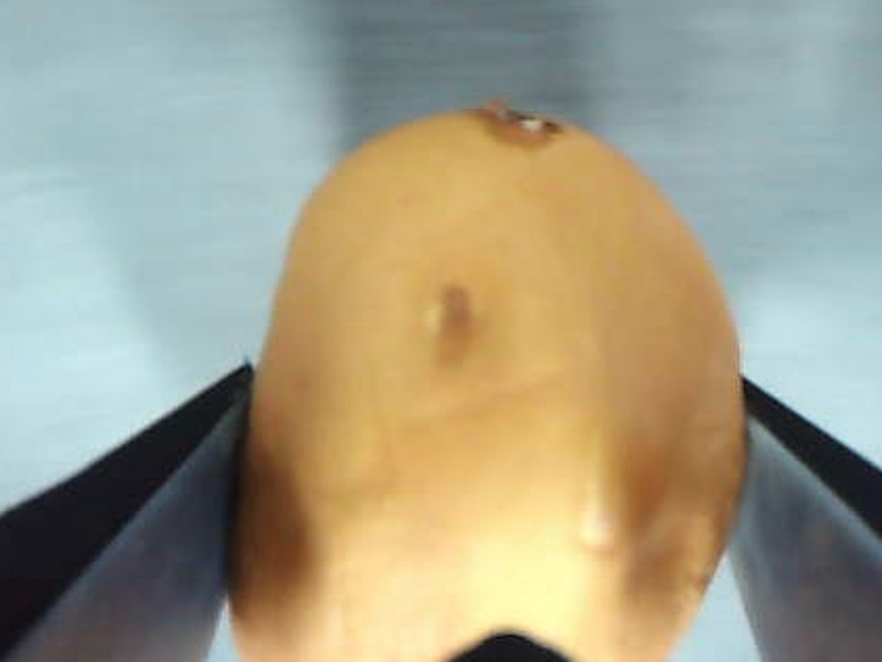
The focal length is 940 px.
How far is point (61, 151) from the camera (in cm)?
15.5
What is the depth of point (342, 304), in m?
0.09
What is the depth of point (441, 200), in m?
0.09
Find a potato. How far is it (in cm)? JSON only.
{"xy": [495, 434], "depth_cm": 8.3}
